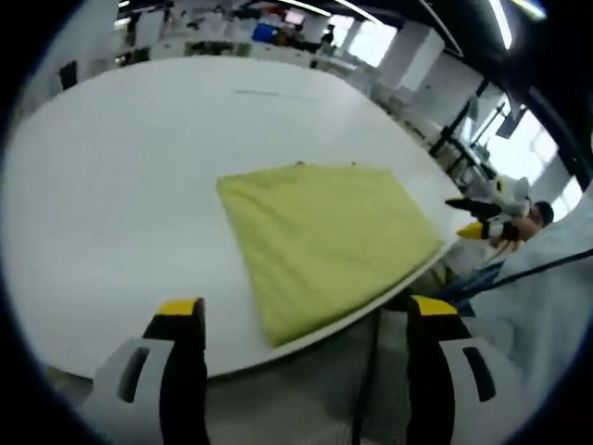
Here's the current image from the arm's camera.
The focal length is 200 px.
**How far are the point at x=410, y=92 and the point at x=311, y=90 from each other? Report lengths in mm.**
3369 millimeters

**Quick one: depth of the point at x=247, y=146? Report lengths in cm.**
30.6 centimeters

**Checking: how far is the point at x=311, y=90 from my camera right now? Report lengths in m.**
0.633 meters

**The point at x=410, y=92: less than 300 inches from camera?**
Yes

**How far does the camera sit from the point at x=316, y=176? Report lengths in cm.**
31.3 centimeters

